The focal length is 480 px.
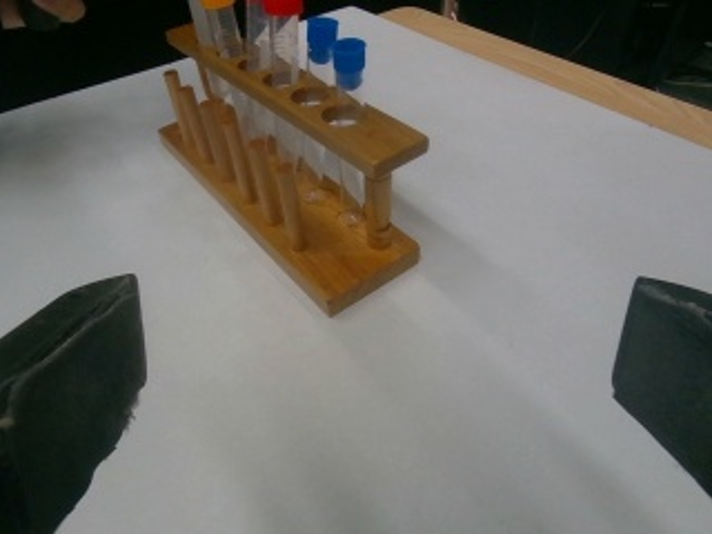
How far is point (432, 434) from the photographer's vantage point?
0.719 feet

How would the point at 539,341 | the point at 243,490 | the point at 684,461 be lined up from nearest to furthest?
the point at 684,461
the point at 243,490
the point at 539,341

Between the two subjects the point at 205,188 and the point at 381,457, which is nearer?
the point at 381,457

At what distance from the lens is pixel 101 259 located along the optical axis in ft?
1.006

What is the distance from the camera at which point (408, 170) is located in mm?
364

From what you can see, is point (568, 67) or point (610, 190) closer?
point (610, 190)

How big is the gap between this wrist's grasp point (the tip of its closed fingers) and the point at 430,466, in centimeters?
12.7

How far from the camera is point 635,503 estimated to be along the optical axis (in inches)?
7.77

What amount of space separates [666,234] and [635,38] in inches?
59.23

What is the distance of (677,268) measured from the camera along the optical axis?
0.286m

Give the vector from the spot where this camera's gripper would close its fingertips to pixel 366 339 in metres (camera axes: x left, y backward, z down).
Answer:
(-0.003, -0.144, 0.030)

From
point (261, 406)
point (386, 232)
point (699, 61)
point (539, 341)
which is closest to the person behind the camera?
point (261, 406)

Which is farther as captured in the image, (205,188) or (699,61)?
(699,61)

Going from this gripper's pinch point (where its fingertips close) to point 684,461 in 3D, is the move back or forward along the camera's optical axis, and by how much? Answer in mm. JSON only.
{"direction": "back", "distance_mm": 36}

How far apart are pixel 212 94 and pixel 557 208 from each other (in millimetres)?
270

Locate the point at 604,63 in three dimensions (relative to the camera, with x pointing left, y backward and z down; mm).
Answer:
(-734, -1472, -605)

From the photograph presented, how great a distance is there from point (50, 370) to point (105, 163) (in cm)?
37.9

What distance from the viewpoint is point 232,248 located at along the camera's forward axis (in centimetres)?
30.9

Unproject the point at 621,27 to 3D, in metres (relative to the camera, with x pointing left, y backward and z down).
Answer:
(-0.749, -1.403, -0.677)

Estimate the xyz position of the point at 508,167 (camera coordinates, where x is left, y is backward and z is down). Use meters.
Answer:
(-0.111, -0.360, -0.072)

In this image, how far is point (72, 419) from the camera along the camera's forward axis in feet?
0.208

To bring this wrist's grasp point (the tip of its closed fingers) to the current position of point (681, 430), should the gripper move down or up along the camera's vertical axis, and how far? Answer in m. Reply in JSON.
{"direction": "down", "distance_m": 0.017}

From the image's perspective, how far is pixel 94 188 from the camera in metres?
0.362

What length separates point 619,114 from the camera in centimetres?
40.5

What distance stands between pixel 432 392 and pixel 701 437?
0.165 metres

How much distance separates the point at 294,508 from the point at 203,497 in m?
0.040

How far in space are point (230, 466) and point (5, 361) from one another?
171 mm
